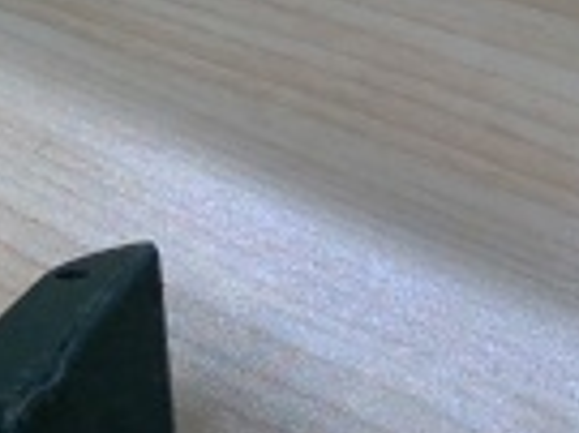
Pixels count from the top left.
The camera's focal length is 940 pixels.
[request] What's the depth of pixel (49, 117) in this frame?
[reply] 13.2 centimetres
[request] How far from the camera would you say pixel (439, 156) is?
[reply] 12.2 centimetres
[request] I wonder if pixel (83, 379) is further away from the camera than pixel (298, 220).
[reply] nope
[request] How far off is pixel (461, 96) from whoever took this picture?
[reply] 12.7 centimetres
